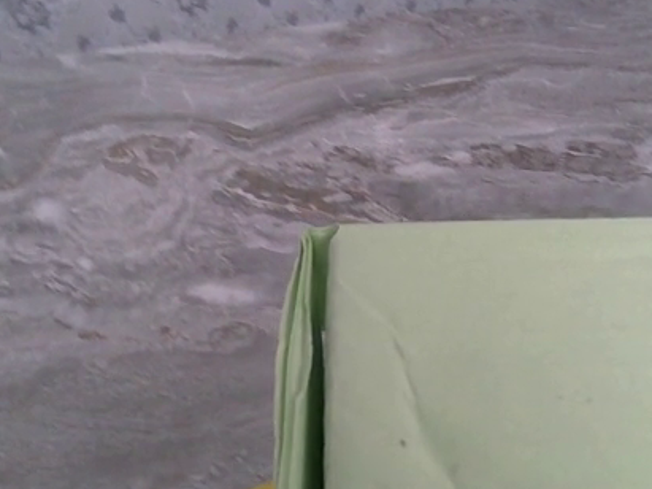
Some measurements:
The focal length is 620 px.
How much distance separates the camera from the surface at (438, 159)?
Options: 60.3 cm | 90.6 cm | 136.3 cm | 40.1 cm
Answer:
40.1 cm
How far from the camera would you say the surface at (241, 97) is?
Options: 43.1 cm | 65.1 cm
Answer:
43.1 cm
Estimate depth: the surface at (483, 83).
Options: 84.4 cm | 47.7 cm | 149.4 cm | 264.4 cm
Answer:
47.7 cm
